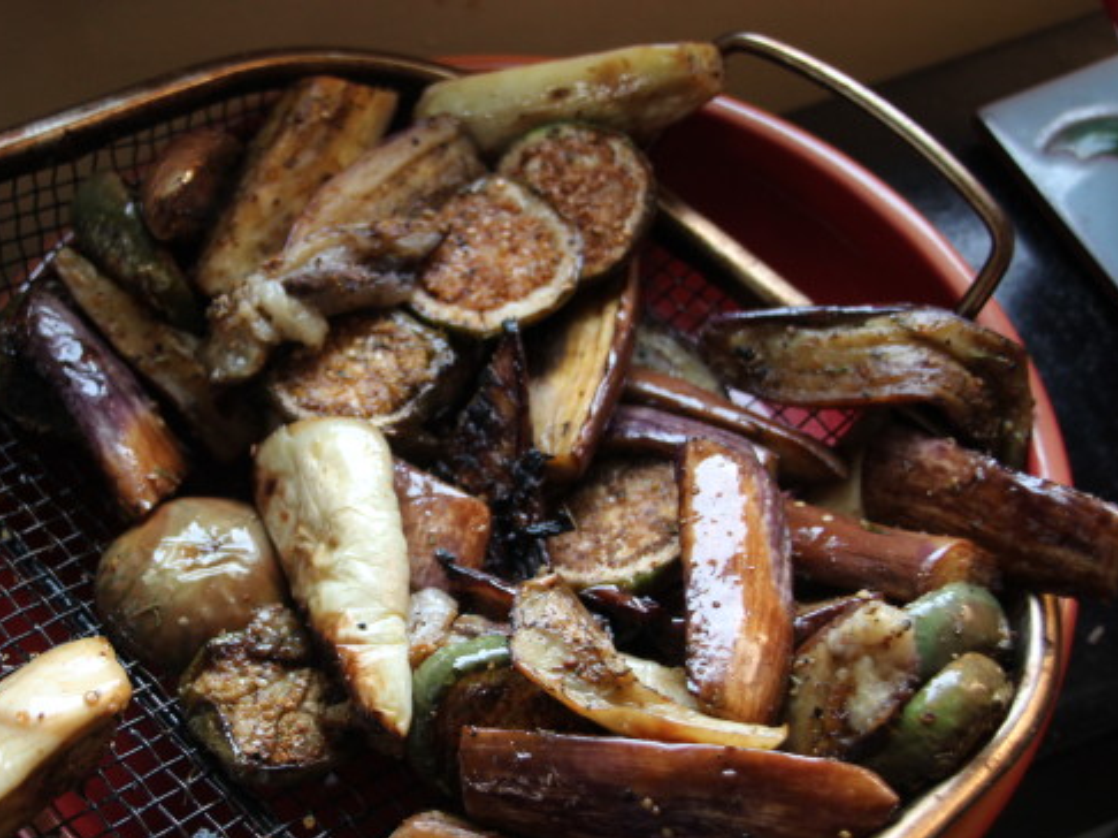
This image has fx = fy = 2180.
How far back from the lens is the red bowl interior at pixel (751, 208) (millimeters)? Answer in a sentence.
From the lens, the red bowl interior at pixel (751, 208) is about 628 millimeters away.
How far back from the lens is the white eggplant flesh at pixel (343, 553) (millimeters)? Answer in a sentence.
From the lens, the white eggplant flesh at pixel (343, 553) is about 496 millimeters away.
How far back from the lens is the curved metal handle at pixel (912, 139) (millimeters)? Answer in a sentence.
From the lens, the curved metal handle at pixel (912, 139) is about 552 millimeters away.
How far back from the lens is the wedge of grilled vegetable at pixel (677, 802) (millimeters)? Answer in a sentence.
From the lens, the wedge of grilled vegetable at pixel (677, 802) is about 456 millimeters away.
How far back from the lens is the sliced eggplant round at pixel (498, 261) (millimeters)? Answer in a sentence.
From the lens, the sliced eggplant round at pixel (498, 261) is about 548 millimeters away.
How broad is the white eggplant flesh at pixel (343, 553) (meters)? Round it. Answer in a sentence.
To fit around the white eggplant flesh at pixel (343, 553), the fingers should spread 0.03 meters.
